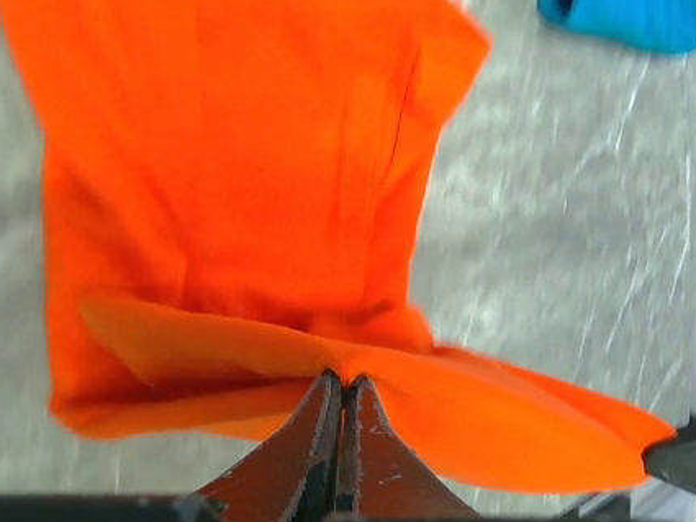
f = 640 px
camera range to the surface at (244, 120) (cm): 31.9
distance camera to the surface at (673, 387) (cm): 67.6
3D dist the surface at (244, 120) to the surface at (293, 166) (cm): 3.4
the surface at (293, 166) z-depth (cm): 33.6
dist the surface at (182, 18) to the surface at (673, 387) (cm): 62.6
